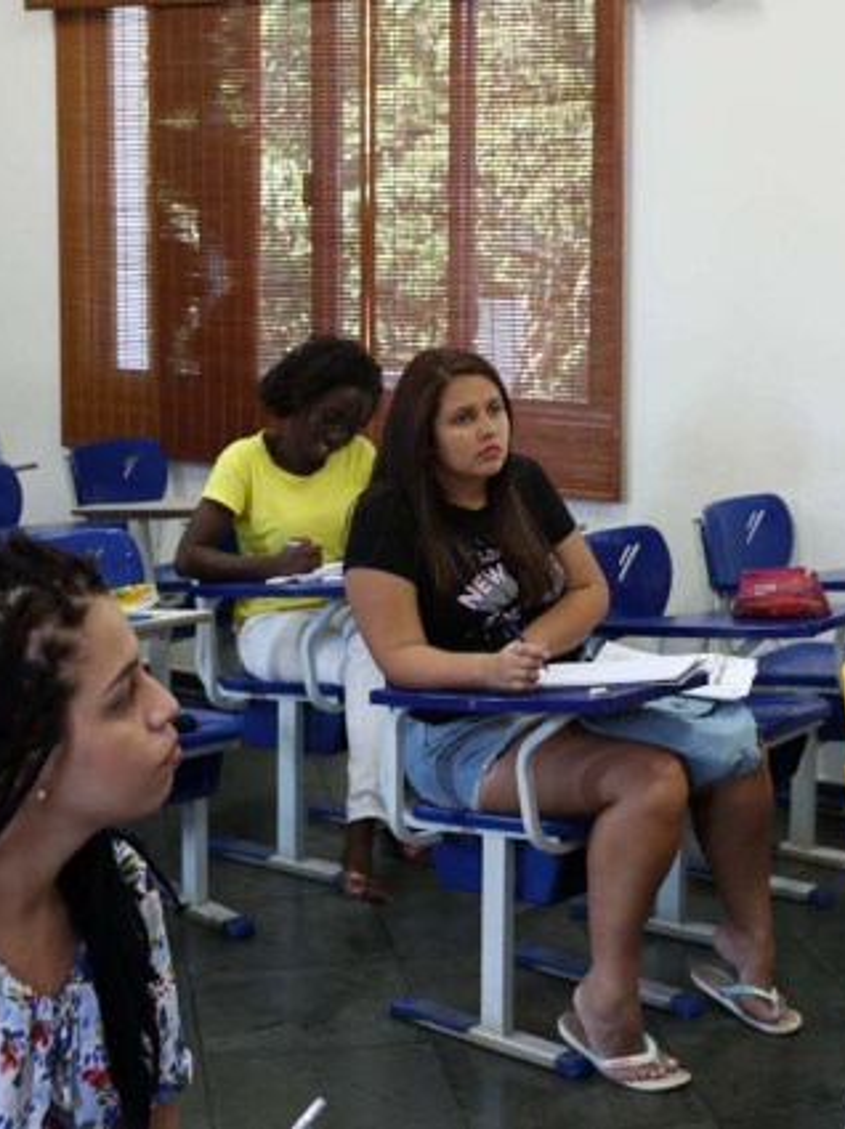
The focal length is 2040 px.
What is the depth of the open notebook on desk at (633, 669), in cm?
357.5
